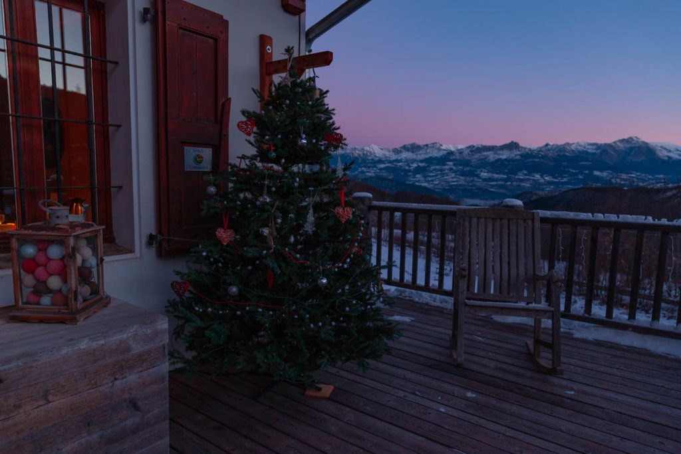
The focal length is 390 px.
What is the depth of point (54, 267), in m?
1.38
